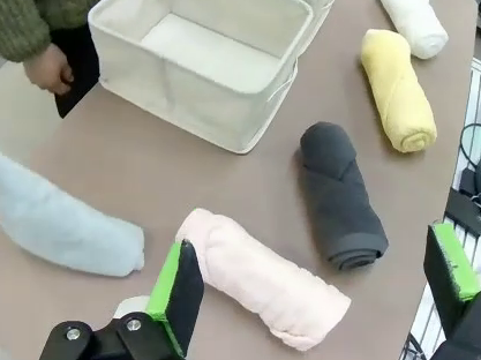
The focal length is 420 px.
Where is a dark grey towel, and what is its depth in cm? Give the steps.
Location: (347, 229)
Opposite edges: (310, 205), (364, 186)
Apparent size = √((364 − 310)² + (205 − 186)²) = 57 px
True size ≈ 7.5 cm
Depth = focal length × true size / apparent size = 420 × 7.5 / 57 = 55.3 cm
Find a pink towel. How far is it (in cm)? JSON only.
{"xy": [294, 302], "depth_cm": 43.7}
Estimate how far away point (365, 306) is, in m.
0.520
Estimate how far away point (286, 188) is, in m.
0.602
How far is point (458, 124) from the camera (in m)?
0.733
